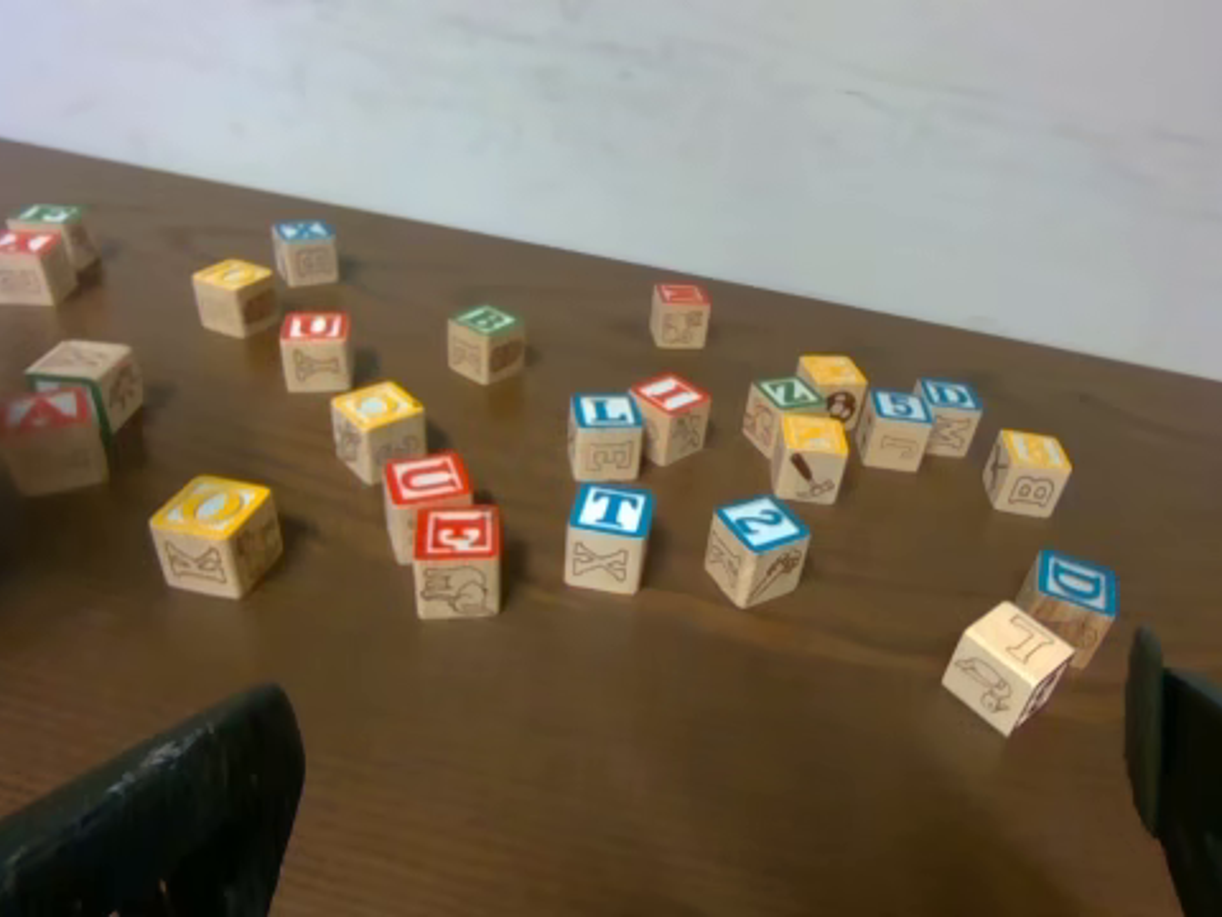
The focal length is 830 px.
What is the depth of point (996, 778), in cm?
28.1
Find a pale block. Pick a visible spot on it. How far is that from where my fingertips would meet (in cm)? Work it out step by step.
Where the fingertips would meet: at (703, 758), depth ≈ 9.5 cm
Pale block: at (1027, 469), depth ≈ 40.1 cm
Ahead = object depth − fingertip depth = 40.1 − 9.5 = 30.6 cm
Right of the fingertips ≈ 15.7 cm
Down from the fingertips ≈ -2.8 cm
Straight-line distance = √(ahead² + right² + down²) = √(30.6² + 15.7² + (-2.8)²) = 34.5 cm
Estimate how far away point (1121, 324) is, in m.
0.578
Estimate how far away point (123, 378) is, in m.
0.366
